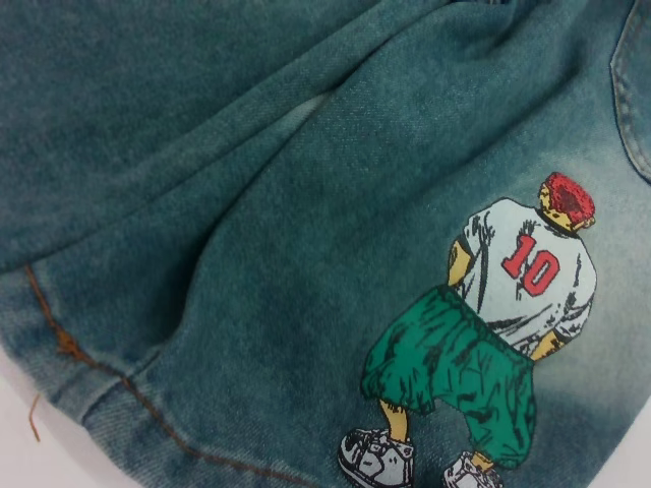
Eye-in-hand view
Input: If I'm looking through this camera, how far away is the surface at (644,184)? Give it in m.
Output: Close to 0.306 meters.
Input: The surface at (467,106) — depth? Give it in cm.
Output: Roughly 27.0 centimeters from the viewpoint.
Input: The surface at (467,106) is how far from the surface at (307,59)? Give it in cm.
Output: 7.5 centimeters or so.
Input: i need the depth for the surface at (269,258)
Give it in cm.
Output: The depth is 21.2 centimeters.
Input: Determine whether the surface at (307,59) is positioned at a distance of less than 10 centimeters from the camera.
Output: No
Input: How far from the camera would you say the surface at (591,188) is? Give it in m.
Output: The depth is 0.289 meters.
